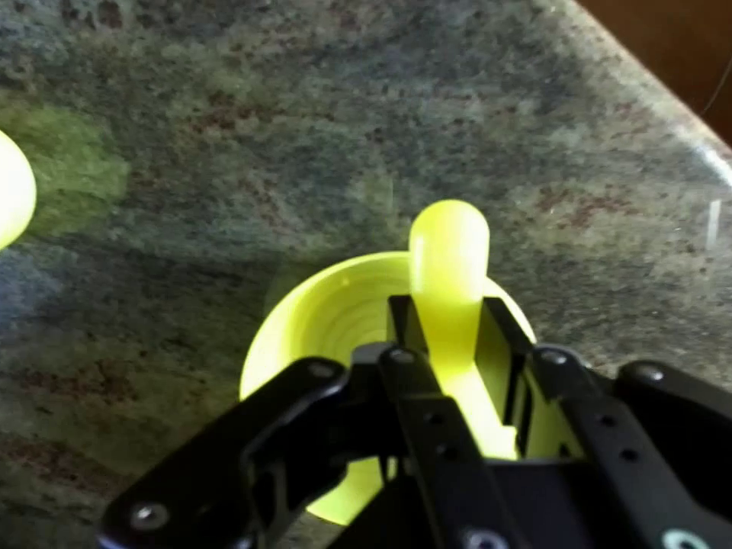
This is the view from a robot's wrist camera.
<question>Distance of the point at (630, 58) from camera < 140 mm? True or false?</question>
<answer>False</answer>
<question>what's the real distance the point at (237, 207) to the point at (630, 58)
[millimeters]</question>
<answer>Close to 185 mm.</answer>
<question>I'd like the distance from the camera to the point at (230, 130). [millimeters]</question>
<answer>I'd estimate 238 mm.</answer>
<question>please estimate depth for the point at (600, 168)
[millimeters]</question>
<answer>Roughly 259 mm.</answer>
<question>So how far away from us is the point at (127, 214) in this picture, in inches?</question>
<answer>Close to 9.5 in.</answer>
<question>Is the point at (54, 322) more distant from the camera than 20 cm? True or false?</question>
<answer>True</answer>
